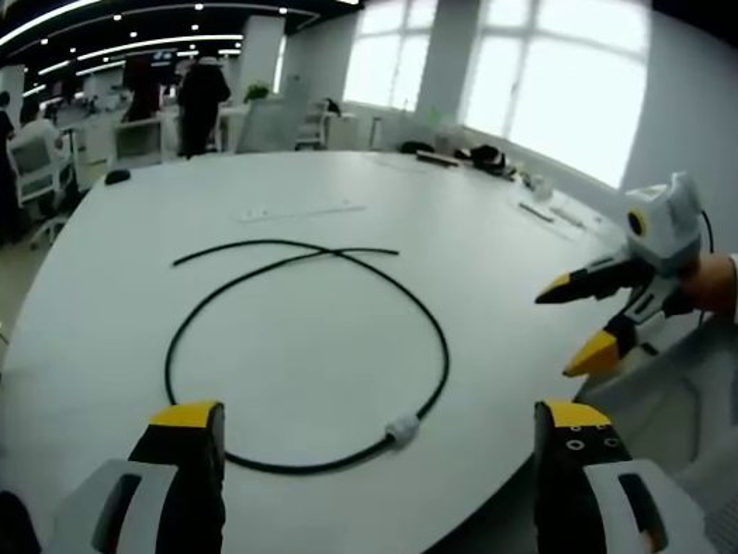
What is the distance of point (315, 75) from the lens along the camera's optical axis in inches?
161.37

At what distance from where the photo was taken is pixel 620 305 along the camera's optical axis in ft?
1.66

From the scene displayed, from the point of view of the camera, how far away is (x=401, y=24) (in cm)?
258.4

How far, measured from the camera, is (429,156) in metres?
1.33

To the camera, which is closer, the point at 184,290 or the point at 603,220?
the point at 184,290

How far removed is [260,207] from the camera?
1.984 feet

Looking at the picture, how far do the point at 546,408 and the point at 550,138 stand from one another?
2.56 metres

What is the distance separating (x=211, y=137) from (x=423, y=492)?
2888 millimetres

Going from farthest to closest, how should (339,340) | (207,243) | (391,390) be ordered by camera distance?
1. (207,243)
2. (339,340)
3. (391,390)

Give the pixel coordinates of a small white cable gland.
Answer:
(404,429)

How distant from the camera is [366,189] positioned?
81.4 centimetres

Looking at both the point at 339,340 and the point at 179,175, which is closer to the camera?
the point at 339,340

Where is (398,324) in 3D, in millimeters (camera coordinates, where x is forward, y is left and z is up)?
(375, -37, -60)

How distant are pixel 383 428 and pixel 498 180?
138.6cm

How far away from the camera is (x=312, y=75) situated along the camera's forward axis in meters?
4.14

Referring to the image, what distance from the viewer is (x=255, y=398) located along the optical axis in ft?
0.82

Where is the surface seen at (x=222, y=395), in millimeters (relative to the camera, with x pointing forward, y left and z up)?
(244, 140, -113)

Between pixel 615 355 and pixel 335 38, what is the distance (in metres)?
5.06
